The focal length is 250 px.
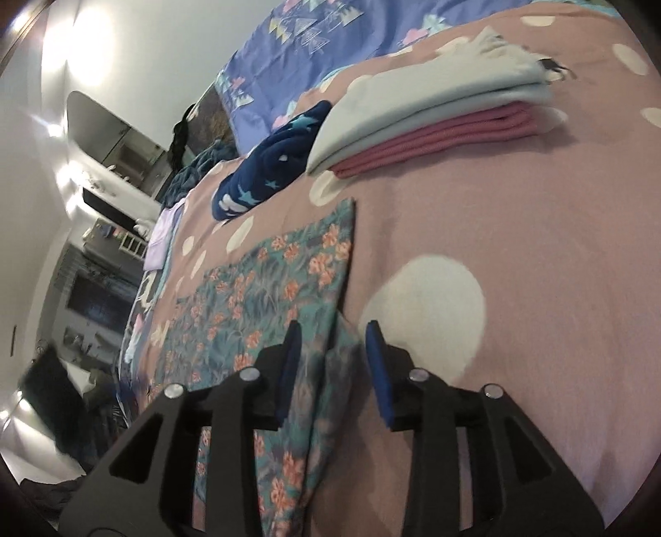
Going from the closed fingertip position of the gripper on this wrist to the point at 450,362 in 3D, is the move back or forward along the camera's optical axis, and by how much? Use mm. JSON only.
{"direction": "back", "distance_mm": 39}

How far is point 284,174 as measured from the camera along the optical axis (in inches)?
13.93

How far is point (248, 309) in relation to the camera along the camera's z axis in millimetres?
224

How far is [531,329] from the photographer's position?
0.072 metres

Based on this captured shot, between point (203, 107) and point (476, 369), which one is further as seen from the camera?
point (203, 107)

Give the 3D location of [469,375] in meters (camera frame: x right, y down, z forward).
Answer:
(0.055, 0.045, 0.082)

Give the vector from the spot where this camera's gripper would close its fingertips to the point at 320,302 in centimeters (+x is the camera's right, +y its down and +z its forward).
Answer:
(-0.8, -1.2, 2.5)

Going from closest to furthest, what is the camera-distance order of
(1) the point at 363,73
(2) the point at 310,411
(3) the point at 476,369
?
1. (3) the point at 476,369
2. (2) the point at 310,411
3. (1) the point at 363,73

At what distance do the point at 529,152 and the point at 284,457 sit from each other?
0.225 meters

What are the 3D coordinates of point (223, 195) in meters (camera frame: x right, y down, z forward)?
(-0.235, -0.145, 0.502)

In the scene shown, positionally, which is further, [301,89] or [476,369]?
[301,89]

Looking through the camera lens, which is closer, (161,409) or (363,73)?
(161,409)

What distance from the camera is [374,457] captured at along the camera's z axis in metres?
0.088

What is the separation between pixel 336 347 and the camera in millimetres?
127

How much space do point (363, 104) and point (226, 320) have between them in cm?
25.2

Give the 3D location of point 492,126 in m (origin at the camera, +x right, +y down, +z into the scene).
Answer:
(0.101, -0.085, 0.118)

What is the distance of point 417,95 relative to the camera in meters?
0.132

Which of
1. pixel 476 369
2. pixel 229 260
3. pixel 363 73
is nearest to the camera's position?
pixel 476 369

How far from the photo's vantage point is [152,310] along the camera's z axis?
70.3 centimetres

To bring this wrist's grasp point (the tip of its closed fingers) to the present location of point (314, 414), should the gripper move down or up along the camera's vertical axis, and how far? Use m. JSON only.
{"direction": "down", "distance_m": 0.041}

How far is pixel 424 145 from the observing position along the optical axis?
15.6cm

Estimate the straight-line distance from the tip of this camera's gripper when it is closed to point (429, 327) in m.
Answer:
0.050

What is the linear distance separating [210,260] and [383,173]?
0.352 meters

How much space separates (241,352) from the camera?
0.651 ft

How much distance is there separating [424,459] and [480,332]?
0.063m

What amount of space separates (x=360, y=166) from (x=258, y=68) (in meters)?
0.966

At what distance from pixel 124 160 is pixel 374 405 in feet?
14.289
